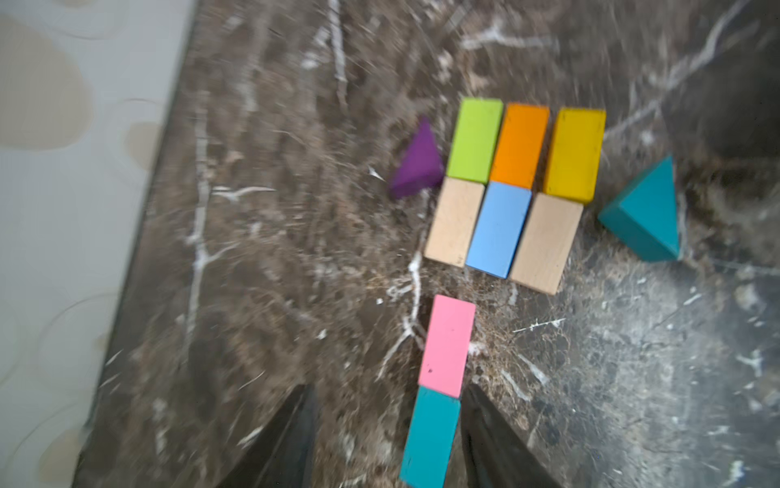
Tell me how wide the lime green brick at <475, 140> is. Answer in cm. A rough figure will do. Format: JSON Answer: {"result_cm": 3}
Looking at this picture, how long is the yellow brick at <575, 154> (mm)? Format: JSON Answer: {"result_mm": 63}
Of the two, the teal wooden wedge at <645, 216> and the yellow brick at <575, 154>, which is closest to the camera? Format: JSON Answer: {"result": "teal wooden wedge"}
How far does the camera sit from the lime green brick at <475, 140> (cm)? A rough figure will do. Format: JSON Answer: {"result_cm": 21}
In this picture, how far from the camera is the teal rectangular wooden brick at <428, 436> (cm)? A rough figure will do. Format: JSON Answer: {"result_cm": 19}
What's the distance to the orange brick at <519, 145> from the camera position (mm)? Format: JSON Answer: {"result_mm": 198}
